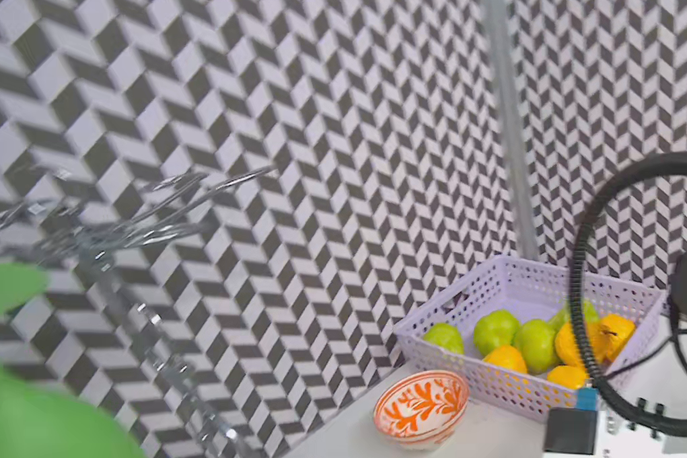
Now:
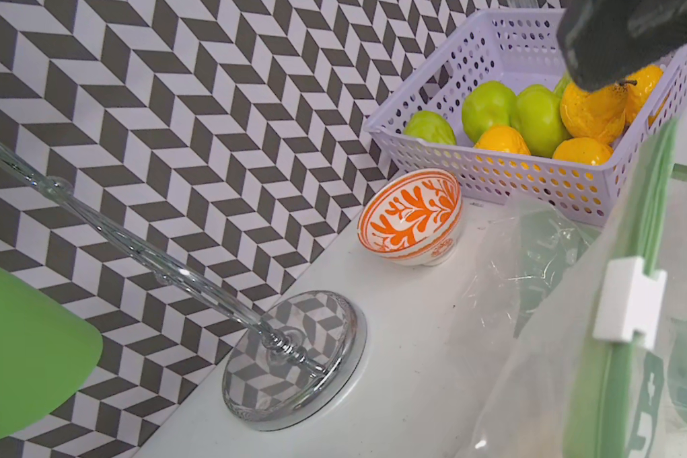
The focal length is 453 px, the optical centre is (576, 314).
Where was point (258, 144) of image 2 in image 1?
[302, 332]
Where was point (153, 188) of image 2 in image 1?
[208, 359]
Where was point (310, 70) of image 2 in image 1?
[361, 282]
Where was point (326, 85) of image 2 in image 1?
[369, 292]
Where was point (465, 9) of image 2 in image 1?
[485, 249]
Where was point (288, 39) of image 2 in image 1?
[353, 260]
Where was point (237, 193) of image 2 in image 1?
[271, 368]
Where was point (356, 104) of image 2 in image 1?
[387, 308]
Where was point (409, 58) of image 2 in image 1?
[436, 279]
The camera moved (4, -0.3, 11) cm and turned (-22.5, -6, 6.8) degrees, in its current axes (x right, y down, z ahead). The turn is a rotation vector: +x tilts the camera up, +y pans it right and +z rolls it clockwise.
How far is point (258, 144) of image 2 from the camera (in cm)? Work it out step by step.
Match in image 1: (302, 332)
Lens distortion: small, but non-square pixels can throw off triangulation
Depth by eye ≈ 49.4 cm
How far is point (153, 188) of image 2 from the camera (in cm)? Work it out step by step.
Match in image 1: (208, 359)
Lens distortion: small, but non-square pixels can throw off triangulation
Depth by eye ≈ 43.4 cm
